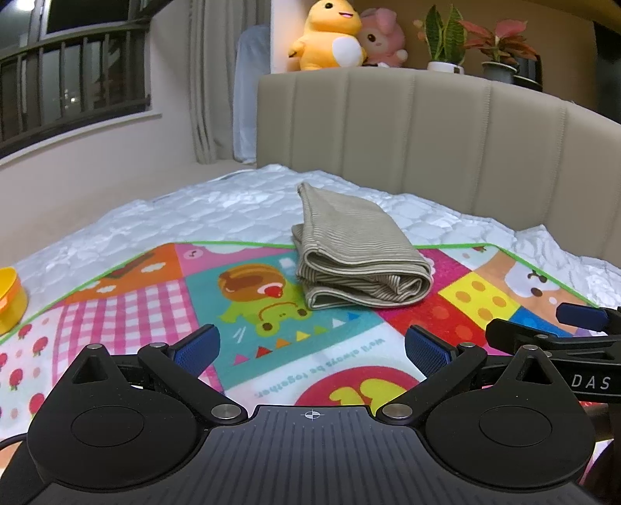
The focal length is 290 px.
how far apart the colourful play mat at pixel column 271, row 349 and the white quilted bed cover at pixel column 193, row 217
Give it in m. It comes to 0.400 metres.
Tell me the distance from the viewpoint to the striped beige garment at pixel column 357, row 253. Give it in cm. It's about 33.9 centimetres away.
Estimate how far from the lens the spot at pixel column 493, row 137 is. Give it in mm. It's 518 millimetres away.
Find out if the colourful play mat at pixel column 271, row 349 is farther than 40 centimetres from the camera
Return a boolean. False
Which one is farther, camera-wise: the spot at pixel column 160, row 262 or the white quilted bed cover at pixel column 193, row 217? The white quilted bed cover at pixel column 193, row 217.
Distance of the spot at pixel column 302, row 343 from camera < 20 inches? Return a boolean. True
